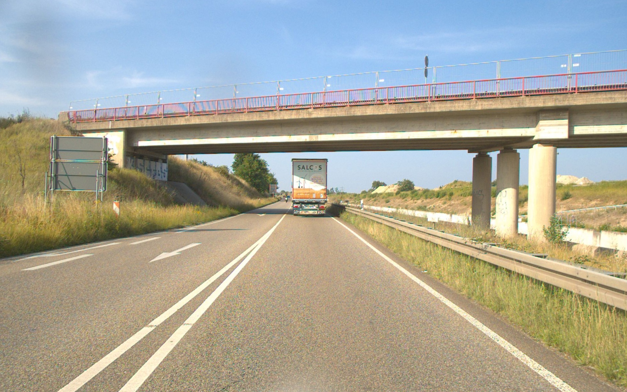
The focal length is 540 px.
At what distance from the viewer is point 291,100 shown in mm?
34770

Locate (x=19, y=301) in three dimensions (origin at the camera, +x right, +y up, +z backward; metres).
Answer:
(-4.17, -1.43, -7.75)

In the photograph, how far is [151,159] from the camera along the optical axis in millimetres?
53988

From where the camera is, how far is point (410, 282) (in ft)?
32.9

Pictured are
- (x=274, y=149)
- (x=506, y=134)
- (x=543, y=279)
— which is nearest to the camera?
(x=543, y=279)

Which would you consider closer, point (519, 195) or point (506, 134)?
point (506, 134)

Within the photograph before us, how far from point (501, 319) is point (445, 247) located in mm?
5986

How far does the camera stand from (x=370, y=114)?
3188 cm

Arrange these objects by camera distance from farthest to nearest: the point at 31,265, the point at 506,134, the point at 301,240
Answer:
1. the point at 506,134
2. the point at 301,240
3. the point at 31,265

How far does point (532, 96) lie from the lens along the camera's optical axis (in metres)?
27.6

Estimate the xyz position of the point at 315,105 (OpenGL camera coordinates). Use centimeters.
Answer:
(16, 536, -3380)

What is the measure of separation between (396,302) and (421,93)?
24.1m

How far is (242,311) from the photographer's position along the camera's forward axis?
23.8 feet

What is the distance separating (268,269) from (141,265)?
286 centimetres

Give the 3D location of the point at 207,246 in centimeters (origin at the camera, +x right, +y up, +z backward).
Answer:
(-322, -147, -1653)

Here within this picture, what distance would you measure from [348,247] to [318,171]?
72.0 ft

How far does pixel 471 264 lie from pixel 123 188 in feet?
97.0

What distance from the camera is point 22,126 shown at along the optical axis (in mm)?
42806

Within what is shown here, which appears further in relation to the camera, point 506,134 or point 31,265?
point 506,134

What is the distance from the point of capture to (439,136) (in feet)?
103

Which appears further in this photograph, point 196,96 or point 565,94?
point 196,96

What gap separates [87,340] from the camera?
5741 millimetres

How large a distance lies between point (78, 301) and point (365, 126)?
27.1m
